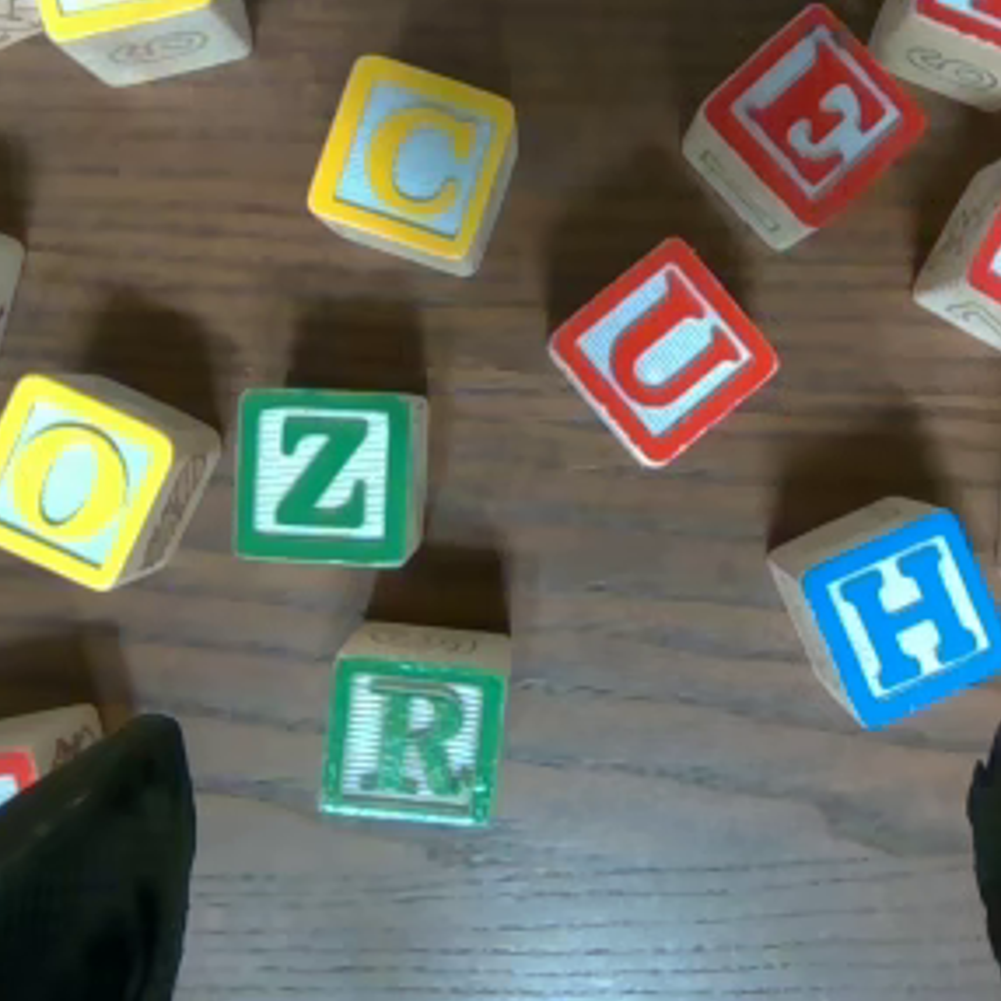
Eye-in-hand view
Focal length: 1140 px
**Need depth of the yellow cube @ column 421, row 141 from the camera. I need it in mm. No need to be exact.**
Roughly 198 mm.

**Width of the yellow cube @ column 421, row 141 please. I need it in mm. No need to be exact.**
Roughly 31 mm.

